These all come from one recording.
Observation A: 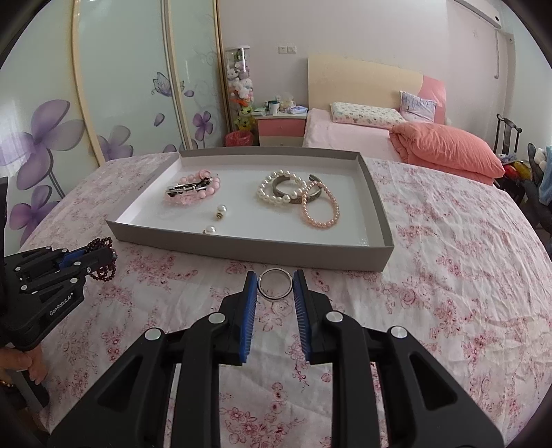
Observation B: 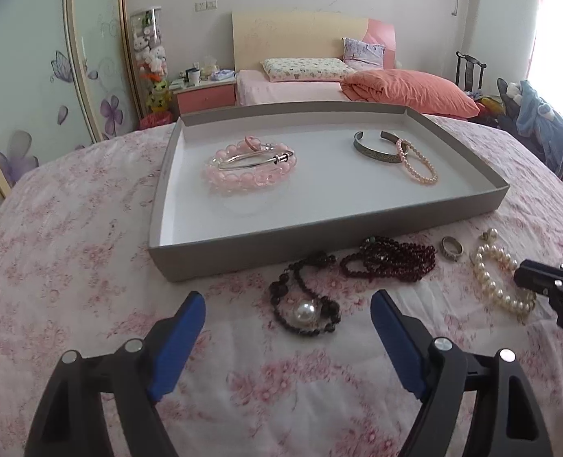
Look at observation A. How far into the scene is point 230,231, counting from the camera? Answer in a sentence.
Relative to the camera, point 230,231 sits at a depth of 0.235 m.
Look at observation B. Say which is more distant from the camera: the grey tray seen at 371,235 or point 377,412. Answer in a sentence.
Comparing the grey tray seen at 371,235 with point 377,412, the object at greater depth is the grey tray seen at 371,235.
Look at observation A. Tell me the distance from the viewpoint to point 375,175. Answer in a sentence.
The camera sees point 375,175 at a depth of 0.321 m.
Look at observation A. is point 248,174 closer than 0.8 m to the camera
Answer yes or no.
Yes
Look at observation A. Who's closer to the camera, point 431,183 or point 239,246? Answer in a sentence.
Point 431,183 and point 239,246 differ in depth, and the closer of them is point 239,246.
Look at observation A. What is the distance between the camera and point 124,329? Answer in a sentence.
Point 124,329 has a depth from the camera of 0.142 m.
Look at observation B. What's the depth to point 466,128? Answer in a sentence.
Looking through the camera, point 466,128 is about 0.380 m away.
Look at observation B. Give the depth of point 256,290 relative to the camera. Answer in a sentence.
The distance between the lens and point 256,290 is 0.149 m.
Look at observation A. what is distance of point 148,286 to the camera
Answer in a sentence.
The image puts point 148,286 at a depth of 0.181 m.
